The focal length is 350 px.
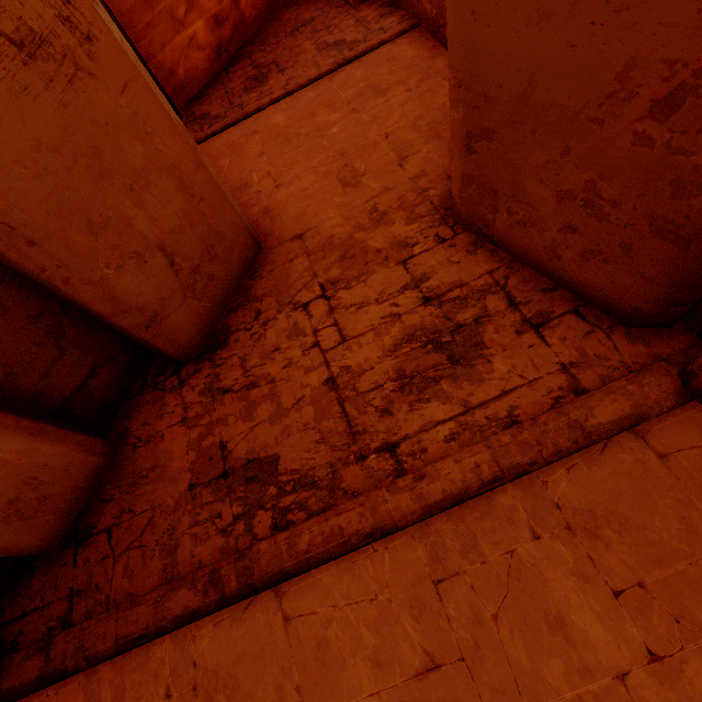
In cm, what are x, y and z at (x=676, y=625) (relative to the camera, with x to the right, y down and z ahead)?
(190, 161, 205)

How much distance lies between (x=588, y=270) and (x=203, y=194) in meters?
3.65

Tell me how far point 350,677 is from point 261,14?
11.7m

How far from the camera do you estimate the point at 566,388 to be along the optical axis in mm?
2795

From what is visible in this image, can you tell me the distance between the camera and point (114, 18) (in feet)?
18.7

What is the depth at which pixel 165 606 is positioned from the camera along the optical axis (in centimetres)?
285

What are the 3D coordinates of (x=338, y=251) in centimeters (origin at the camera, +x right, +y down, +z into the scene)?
(-15, -118, 418)

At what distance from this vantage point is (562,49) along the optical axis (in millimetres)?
1941

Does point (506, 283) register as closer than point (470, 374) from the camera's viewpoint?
No

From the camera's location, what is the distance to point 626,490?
240 centimetres

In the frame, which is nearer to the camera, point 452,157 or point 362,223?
point 452,157

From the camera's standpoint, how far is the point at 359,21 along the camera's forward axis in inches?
269

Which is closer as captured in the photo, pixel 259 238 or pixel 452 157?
pixel 452 157

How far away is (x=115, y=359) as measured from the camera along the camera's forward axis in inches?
151

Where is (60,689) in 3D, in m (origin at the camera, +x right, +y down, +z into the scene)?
(-2.33, 2.72, 2.82)

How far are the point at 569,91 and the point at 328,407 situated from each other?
9.25 feet

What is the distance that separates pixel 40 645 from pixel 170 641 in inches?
51.0

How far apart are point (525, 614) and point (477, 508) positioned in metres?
0.66

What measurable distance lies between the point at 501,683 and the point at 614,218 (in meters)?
3.04

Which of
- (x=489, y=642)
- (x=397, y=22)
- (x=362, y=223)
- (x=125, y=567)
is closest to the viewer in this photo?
(x=489, y=642)

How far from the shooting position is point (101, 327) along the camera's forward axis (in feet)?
11.9

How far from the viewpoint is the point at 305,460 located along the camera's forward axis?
3125 mm

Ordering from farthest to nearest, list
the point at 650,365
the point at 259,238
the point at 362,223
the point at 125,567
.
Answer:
the point at 259,238, the point at 362,223, the point at 125,567, the point at 650,365
